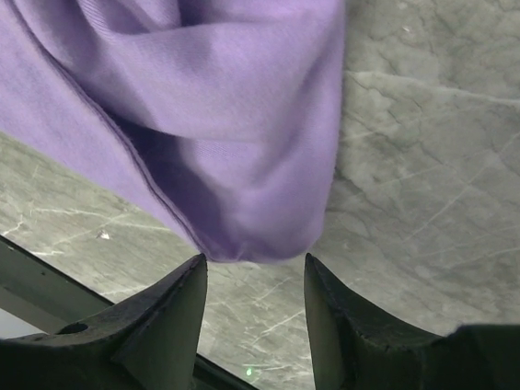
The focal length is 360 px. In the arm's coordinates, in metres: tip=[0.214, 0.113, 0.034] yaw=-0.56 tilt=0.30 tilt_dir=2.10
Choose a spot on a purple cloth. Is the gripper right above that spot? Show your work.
Purple cloth: pixel (195, 108)
Going straight down, the gripper lands at: (261, 245)
Offset right in the picture ≈ -0.012 m
Offset up in the picture ≈ 0.070 m
Picture right, in the arm's axes = (cos(yaw), sin(yaw)) = (cos(-0.56), sin(-0.56)) = (0.847, -0.531)
Picture up, in the arm's axes = (-sin(yaw), cos(yaw)) = (0.531, 0.847)
Move = offset right × picture right + offset up × picture up = -0.012 × (0.847, -0.531) + 0.070 × (0.531, 0.847) = (0.027, 0.066) m
New position = tip + move = (0.214, 0.113) + (0.027, 0.066) = (0.241, 0.179) m
Length of the move = √(0.027² + 0.066²) = 0.071 m
Lined up (within 0.02 m)? 0.071 ≥ 0.02, so no
